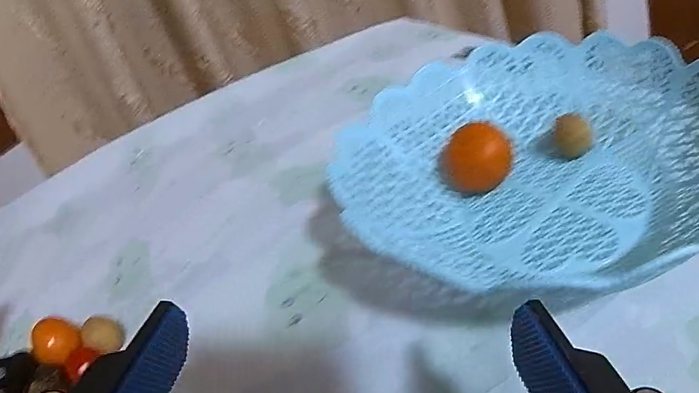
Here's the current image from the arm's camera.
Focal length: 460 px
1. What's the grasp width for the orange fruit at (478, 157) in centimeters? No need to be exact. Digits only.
4
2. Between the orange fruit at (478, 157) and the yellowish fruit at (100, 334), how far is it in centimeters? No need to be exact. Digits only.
24
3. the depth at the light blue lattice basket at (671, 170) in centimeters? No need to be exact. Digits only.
20
